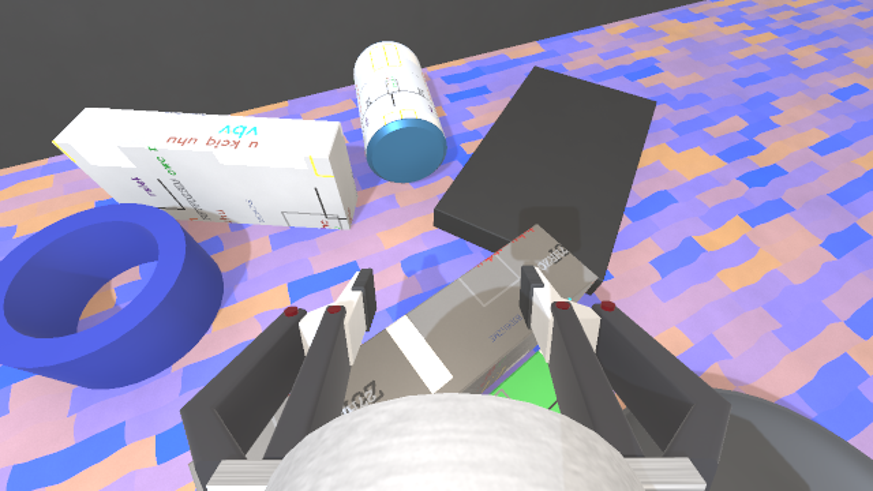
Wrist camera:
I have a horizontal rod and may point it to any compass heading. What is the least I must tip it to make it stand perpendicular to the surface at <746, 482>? 90 deg
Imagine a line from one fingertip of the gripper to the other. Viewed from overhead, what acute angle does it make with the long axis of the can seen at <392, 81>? 78 deg
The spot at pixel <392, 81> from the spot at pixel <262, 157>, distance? 0.124 m
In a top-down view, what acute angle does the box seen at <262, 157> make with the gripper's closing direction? 3 deg
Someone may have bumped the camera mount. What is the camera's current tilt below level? 56 deg
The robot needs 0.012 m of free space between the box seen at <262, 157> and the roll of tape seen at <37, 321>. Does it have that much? Yes
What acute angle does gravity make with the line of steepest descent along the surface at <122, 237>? 0 deg
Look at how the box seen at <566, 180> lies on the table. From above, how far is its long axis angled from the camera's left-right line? 62 deg
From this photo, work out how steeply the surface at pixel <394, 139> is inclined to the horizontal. 90 deg
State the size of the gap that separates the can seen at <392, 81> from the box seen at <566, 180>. 0.018 m
